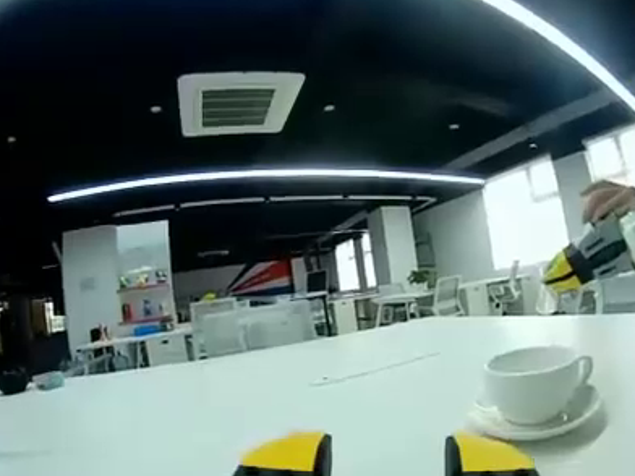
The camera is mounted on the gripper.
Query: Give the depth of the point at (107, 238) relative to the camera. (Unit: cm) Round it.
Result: 495 cm.
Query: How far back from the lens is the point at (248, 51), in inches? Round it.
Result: 90 in.
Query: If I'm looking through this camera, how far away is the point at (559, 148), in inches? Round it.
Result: 165 in.
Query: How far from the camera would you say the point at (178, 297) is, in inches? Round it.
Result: 212 in.
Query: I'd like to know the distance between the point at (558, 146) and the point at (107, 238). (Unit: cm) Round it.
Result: 726 cm.
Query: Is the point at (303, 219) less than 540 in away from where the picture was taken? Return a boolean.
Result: True
